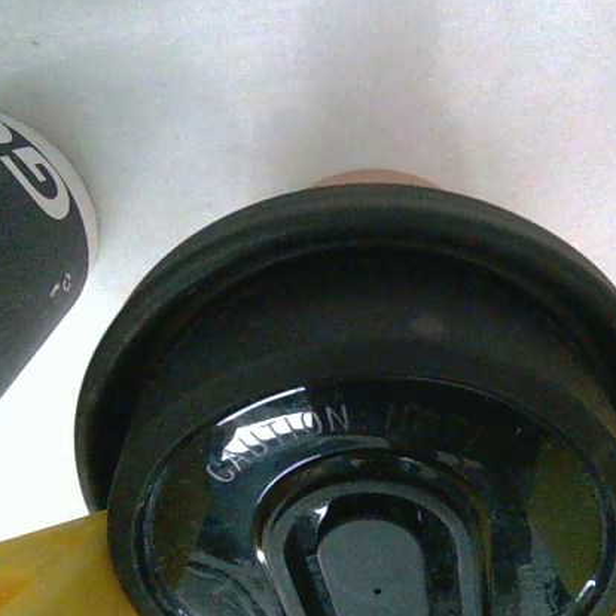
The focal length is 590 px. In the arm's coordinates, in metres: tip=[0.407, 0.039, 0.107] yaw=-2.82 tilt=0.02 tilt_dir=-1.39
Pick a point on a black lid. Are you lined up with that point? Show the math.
Black lid: at (384, 464)
Where the gripper would land: (374, 539)
Offset right in the picture ≈ 0.000 m
Offset up in the picture ≈ 0.026 m
Picture right, in the arm's axes = (cos(yaw), sin(yaw)) = (cos(-2.82), sin(-2.82)) = (-0.949, -0.316)
Picture up, in the arm's axes = (-sin(yaw), cos(yaw)) = (0.316, -0.949)
Move = offset right × picture right + offset up × picture up = 0.000 × (-0.949, -0.316) + 0.026 × (0.316, -0.949) = (0.008, -0.025) m
Target = tip + move = (0.407, 0.039) + (0.008, -0.025) = (0.415, 0.014) m
Distance to move = √(0.008² + (-0.025)²) = 0.026 m
Lined up (within 0.02 m)? 0.026 ≥ 0.02, so no
